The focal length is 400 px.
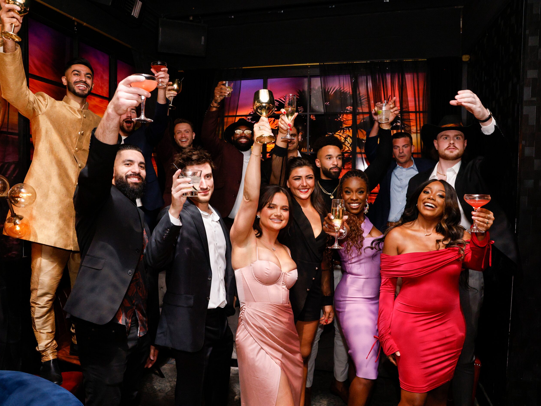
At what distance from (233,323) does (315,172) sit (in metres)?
1.54

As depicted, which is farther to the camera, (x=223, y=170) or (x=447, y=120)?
(x=223, y=170)

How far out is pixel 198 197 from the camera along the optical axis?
2.41 meters

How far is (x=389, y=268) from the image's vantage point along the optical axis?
247 cm

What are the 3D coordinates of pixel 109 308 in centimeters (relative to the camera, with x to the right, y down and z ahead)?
(-84, 55, 208)

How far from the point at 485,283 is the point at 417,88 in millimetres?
2735

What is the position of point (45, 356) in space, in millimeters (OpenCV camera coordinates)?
(-1558, 1062, 2767)

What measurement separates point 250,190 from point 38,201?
5.28 ft

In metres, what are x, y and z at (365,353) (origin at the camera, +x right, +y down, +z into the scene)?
(0.63, 1.00, 2.62)

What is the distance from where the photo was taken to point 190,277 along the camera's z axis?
2.30 metres

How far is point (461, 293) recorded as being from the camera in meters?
2.88

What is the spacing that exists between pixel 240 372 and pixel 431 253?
1.33 metres

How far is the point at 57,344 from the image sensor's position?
2966 mm

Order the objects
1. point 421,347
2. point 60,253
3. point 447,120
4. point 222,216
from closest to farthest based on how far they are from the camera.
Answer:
1. point 421,347
2. point 60,253
3. point 447,120
4. point 222,216

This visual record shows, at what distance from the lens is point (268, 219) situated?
94.7 inches

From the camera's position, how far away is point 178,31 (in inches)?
208

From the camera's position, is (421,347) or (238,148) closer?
(421,347)

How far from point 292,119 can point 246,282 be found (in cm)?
103

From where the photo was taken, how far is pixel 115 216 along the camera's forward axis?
2.20 meters

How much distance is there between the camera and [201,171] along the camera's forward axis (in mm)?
2136

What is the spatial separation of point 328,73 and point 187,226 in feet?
12.2

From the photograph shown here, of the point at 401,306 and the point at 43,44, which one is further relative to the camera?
the point at 43,44

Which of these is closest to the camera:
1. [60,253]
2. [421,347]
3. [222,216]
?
[421,347]
